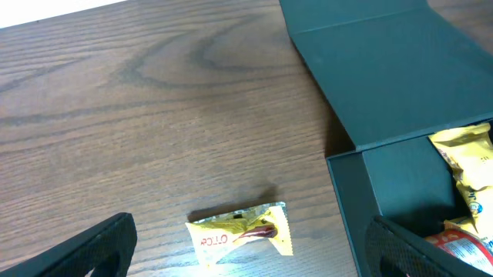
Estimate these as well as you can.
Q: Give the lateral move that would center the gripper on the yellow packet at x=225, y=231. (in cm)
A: From here, 2.2 centimeters to the left.
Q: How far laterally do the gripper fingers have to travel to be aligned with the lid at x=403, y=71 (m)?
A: Looks like 0.170 meters to the right.
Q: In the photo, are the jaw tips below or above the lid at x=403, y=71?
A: The jaw tips appear below the lid at x=403, y=71 in the photo.
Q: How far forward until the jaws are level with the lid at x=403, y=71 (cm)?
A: The lid at x=403, y=71 is 20.5 centimeters ahead.
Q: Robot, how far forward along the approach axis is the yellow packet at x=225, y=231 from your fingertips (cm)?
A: 11.4 centimeters or so.
